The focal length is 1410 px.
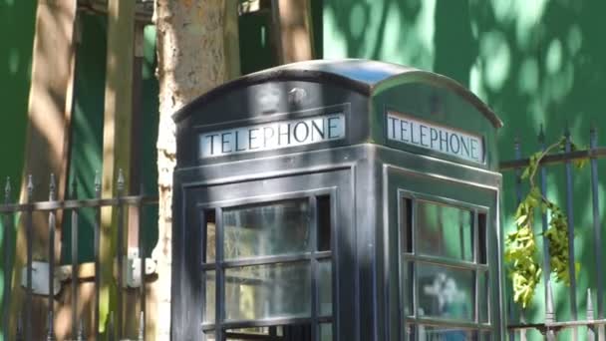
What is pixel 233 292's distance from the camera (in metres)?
5.75

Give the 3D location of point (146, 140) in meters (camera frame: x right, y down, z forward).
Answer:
(-1.33, -0.26, 11.95)

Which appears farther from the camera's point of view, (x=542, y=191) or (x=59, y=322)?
(x=59, y=322)

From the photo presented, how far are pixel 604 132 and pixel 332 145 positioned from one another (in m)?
3.20

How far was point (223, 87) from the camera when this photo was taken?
5.86 meters

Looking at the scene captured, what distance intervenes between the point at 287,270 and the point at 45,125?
17.0 feet

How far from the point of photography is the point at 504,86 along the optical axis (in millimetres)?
8922

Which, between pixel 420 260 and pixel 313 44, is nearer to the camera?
pixel 420 260

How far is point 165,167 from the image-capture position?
25.2 ft

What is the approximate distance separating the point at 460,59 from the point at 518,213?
239cm

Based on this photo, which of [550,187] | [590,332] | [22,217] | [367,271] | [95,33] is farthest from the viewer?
[95,33]

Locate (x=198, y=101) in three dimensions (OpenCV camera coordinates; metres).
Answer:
(-0.44, -0.29, 5.96)

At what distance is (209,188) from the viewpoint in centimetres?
585

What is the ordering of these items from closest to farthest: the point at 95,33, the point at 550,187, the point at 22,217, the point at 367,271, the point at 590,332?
the point at 367,271 < the point at 590,332 < the point at 550,187 < the point at 22,217 < the point at 95,33

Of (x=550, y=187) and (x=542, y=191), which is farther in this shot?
(x=550, y=187)

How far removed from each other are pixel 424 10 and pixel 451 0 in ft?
0.72

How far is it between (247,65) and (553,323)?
546cm

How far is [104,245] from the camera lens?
1004 centimetres

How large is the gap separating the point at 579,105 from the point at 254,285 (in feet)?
11.5

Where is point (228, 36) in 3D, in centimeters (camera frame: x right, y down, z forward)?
(-53, -96, 1005)

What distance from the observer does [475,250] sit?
5.87 m

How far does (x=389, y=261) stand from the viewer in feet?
17.8

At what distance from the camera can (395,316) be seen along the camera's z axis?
5395 millimetres
